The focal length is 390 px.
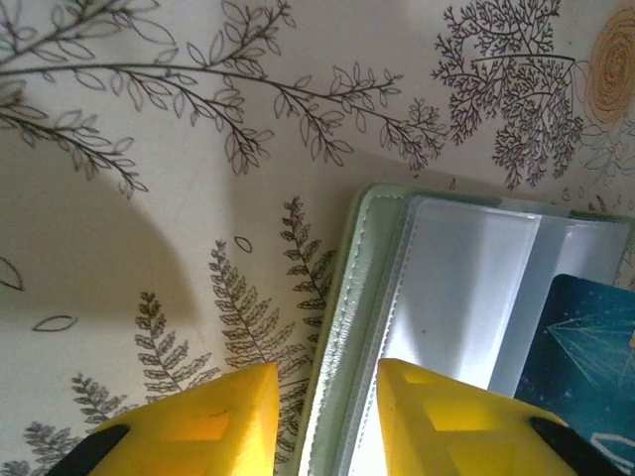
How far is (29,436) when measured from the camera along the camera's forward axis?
7.6 centimetres

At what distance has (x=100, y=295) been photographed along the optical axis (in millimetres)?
75

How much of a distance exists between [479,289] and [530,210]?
0.04 meters

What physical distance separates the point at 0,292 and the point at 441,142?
10.6 cm

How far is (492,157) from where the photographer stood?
0.12 m

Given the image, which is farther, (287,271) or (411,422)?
(287,271)

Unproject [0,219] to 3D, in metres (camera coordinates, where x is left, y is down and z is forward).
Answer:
(0.054, -0.003, 0.064)

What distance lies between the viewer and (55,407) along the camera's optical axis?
0.08m

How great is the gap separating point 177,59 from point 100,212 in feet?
0.10

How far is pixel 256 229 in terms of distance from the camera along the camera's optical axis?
88 mm

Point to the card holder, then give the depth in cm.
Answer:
(466,278), 11.8 cm

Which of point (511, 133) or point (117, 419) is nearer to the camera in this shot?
point (117, 419)

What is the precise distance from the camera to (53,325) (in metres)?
0.07

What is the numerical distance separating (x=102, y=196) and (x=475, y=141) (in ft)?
0.33

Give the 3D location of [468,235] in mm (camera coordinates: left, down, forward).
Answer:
(-44, -1, 116)

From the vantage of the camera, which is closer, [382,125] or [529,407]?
[529,407]

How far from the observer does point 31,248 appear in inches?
2.66

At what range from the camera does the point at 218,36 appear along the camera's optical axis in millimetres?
73
